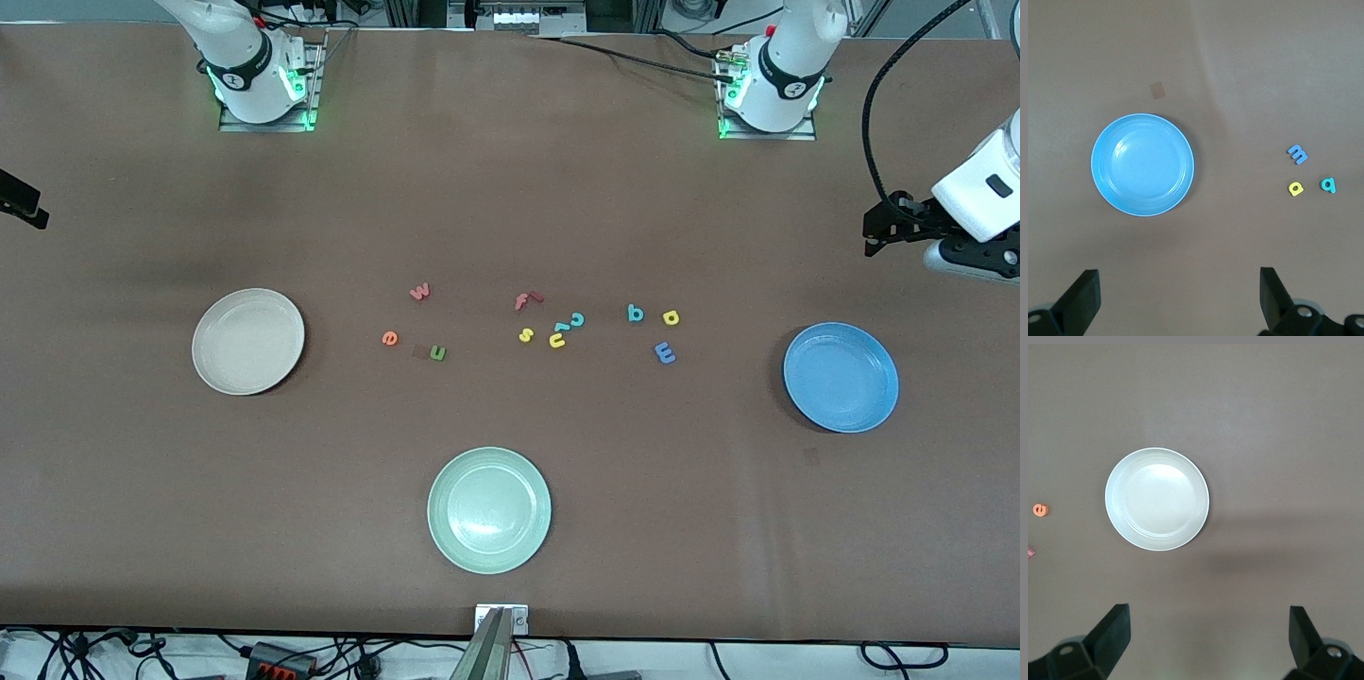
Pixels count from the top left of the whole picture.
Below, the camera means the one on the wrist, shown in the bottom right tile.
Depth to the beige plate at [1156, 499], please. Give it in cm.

53.4 cm

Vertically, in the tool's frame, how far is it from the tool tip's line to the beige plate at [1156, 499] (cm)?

4.3 cm up

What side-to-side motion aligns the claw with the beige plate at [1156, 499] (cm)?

13.1 cm to the left

